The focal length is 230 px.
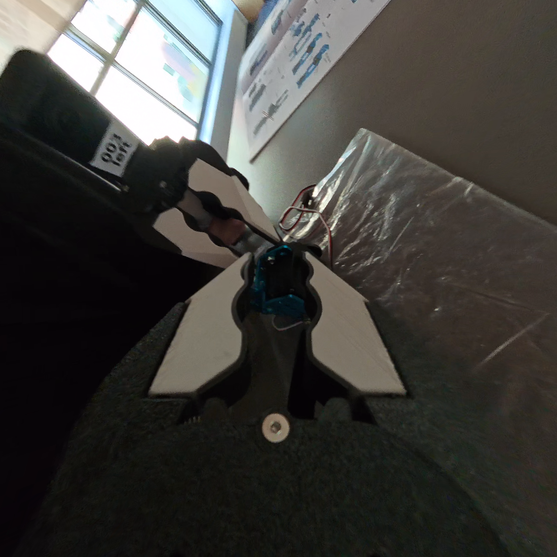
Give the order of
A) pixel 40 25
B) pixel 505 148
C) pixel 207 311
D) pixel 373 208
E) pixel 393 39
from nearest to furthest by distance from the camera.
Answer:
1. pixel 207 311
2. pixel 505 148
3. pixel 373 208
4. pixel 393 39
5. pixel 40 25

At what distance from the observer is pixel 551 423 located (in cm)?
8.7

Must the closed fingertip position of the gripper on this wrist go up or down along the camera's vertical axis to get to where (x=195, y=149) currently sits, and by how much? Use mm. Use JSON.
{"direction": "up", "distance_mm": 90}

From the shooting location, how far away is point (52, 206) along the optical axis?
0.214 metres

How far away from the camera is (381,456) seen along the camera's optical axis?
1.85 inches

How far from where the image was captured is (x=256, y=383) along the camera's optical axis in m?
0.211

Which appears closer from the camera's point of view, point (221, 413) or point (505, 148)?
point (221, 413)

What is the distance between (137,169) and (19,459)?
241 mm

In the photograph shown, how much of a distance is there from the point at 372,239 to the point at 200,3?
5027 mm

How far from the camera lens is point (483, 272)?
116mm

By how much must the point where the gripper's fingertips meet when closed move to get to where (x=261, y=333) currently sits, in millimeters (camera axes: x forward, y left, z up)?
(72, 15, -68)

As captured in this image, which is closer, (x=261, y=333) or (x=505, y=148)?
(x=505, y=148)

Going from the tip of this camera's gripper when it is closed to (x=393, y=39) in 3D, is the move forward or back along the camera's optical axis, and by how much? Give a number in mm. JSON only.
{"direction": "forward", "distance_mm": 58}

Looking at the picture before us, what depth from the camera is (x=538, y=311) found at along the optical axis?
9.8 cm

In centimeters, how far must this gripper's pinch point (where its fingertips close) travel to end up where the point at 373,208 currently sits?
8.3

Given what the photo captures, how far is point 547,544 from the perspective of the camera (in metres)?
0.080

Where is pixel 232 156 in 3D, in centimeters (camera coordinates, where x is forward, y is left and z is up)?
(42.4, 8.3, 22.2)

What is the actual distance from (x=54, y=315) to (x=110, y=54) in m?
3.072

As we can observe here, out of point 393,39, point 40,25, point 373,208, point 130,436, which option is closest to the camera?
point 130,436

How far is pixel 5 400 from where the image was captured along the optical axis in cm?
16.7

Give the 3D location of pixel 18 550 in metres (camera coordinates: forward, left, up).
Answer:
(0.040, 0.044, -0.047)

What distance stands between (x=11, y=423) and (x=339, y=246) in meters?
0.274

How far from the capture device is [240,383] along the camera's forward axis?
0.241ft

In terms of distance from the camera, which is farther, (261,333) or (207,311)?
(261,333)

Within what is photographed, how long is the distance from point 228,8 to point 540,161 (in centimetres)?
511.9

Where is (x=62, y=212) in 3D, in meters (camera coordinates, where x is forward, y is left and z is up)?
(0.221, 0.204, 0.062)

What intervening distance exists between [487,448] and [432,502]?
0.087 m
